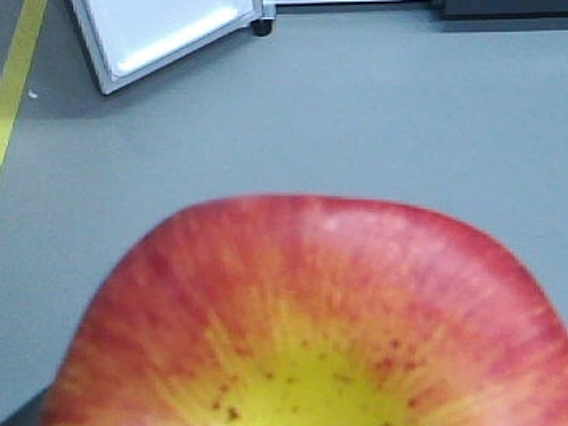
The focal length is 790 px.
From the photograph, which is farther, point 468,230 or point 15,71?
point 15,71

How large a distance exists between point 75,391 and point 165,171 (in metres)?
1.440

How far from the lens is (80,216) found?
1.459 m

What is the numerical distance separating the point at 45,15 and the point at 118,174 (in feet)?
1.710

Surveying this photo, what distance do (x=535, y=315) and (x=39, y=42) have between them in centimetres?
179.5

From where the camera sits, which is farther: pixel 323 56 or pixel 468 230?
pixel 323 56

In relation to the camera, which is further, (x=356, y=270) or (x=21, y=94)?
(x=21, y=94)

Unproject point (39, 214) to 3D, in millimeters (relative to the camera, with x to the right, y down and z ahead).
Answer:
(-448, 4, 1468)

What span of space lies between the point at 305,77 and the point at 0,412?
0.861 meters

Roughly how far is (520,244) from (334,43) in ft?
2.017

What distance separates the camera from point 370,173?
1.477 meters

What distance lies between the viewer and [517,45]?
5.448 ft

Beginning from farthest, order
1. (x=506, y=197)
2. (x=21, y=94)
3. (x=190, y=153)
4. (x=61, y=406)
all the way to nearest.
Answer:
(x=21, y=94)
(x=190, y=153)
(x=506, y=197)
(x=61, y=406)

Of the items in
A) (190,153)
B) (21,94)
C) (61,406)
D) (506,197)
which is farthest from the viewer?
(21,94)

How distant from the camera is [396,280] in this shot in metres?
0.091

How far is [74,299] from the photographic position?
1357mm

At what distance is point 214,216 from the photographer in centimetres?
9.9

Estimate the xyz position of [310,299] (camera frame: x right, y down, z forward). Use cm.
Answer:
(0.3, 1.0, 9.0)

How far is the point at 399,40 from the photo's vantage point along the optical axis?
1.691 metres

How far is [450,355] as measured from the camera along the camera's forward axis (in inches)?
3.45

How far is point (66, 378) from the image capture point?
3.61 inches

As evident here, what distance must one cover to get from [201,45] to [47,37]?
0.375 m

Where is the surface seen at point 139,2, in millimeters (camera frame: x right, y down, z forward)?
(-265, -387, 1478)
